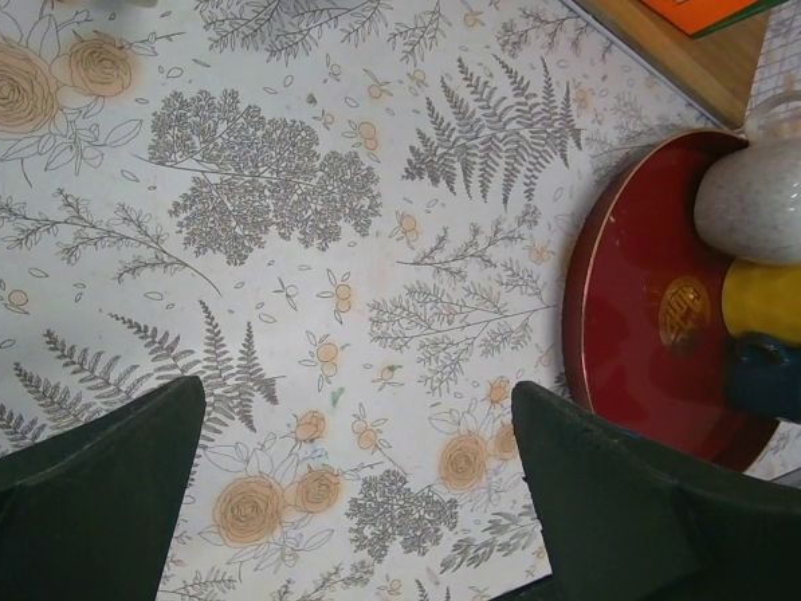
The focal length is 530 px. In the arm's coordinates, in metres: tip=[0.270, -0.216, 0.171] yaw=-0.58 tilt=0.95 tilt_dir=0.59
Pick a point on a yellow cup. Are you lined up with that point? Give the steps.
Yellow cup: at (761, 301)
Where the gripper would land if lowered vertically: (225, 353)
Error right in the image ≈ 0.435 m
Error up in the image ≈ 0.033 m
Image right, in the arm's axes = (cos(yaw), sin(yaw)) = (cos(-0.58), sin(-0.58)) = (0.836, -0.548)
Image up, in the arm's axes = (-sin(yaw), cos(yaw)) = (0.548, 0.836)
Move = error right · image right + error up · image up = 0.435 · (0.836, -0.548) + 0.033 · (0.548, 0.836) = (0.382, -0.211) m
Target = tip + move = (0.270, -0.216) + (0.382, -0.211) = (0.652, -0.427) m
Length of the move = √(0.382² + (-0.211)²) = 0.436 m
Lined up (within 0.02 m)? 0.436 ≥ 0.02, so no
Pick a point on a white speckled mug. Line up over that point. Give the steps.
White speckled mug: at (749, 195)
Where the gripper would land if lowered vertically: (225, 353)
Error right in the image ≈ 0.373 m
Error up in the image ≈ 0.112 m
Image right, in the arm's axes = (cos(yaw), sin(yaw)) = (cos(-0.58), sin(-0.58)) = (0.836, -0.548)
Image up, in the arm's axes = (-sin(yaw), cos(yaw)) = (0.548, 0.836)
Move = error right · image right + error up · image up = 0.373 · (0.836, -0.548) + 0.112 · (0.548, 0.836) = (0.373, -0.111) m
Target = tip + move = (0.270, -0.216) + (0.373, -0.111) = (0.643, -0.327) m
Length of the move = √(0.373² + (-0.111)²) = 0.389 m
Lined up before the move (within 0.02 m)? 0.389 ≥ 0.02, so no
